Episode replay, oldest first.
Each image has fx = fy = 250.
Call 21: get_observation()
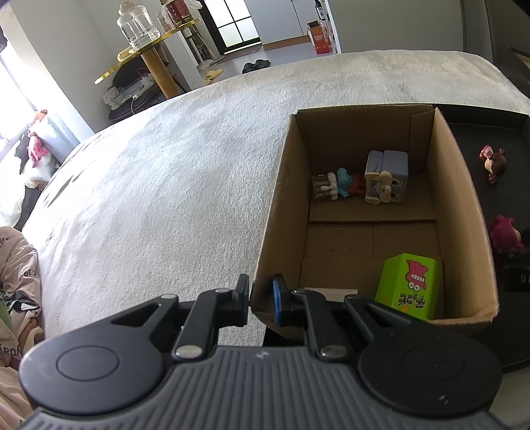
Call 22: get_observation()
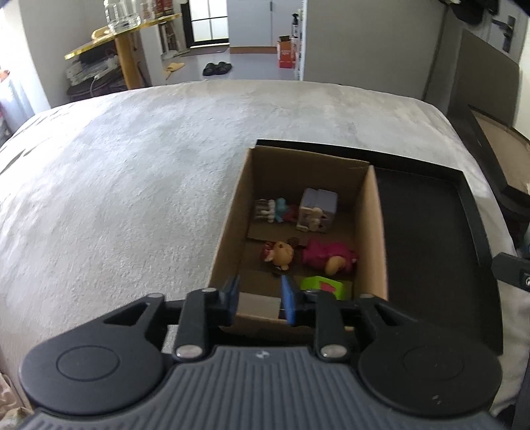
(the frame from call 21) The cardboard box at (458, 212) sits 142 mm from the camera.
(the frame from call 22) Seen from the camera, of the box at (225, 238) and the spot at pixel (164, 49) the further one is the spot at pixel (164, 49).
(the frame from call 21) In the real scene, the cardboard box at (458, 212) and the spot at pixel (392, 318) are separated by 130 mm, point to point.
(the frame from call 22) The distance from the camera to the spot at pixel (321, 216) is 280 mm.
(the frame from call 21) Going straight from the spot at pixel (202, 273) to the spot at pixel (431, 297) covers 228 mm.
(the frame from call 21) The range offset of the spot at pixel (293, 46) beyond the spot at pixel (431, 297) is 1858 mm.
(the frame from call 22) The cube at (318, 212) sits 273 mm from the camera.
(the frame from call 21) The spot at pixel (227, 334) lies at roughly 215 mm from the camera.
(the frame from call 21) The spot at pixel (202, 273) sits 269 mm from the camera.
